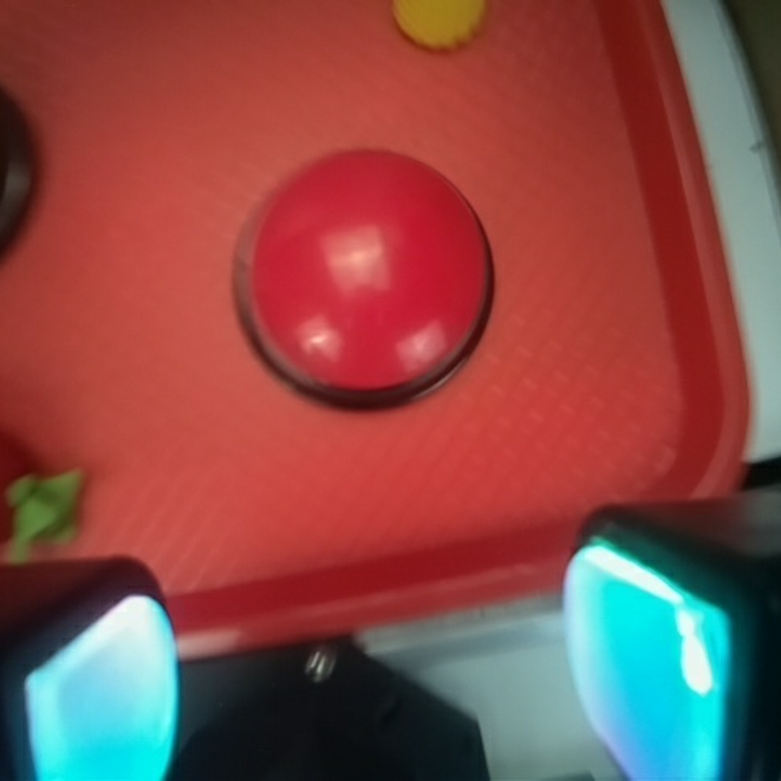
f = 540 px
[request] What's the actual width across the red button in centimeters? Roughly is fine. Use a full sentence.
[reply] To fit around the red button, the fingers should spread 8 cm.
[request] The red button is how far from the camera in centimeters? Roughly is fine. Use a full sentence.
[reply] The camera sees the red button at a depth of 15 cm.
